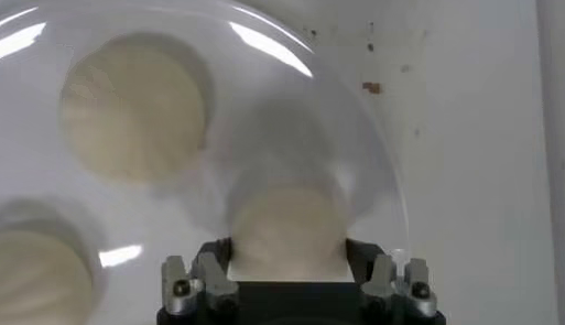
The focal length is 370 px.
If I'm looking through this camera, how far away is the surface at <524, 307>?
=> 28.5 cm
What is the direct line distance between the surface at <229, 62> and the surface at <362, 12>?
=> 10.6 cm
Find the distance between the surface at <362, 12> and the camera.
=> 26.4 cm
How far away does the surface at <106, 293> sit from the point where this was shot?
=> 22.0 cm
Depth order question: does the surface at <219, 299> come after the surface at <279, 173> going away from the camera?
=> no
Please determine how far apart the surface at <106, 293> and the surface at <95, 6> are.
=> 17.2 cm
How far off is the surface at <95, 6> from whoever took this picture?
=> 20.8 cm
Could you estimate how far the surface at <229, 62> is from the camera?
=> 23.4 cm
